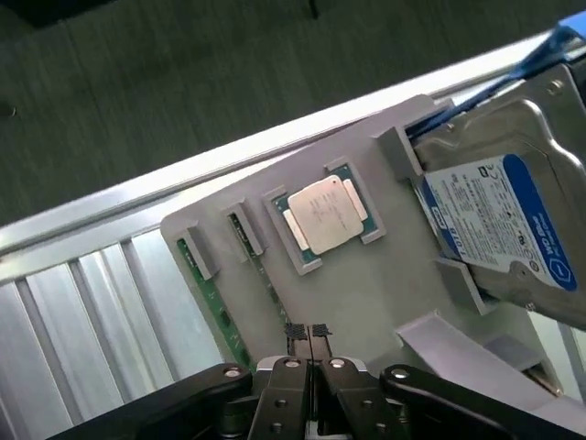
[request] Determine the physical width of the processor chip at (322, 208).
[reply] About 3.8 cm
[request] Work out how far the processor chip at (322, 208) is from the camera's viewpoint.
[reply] About 23.5 cm
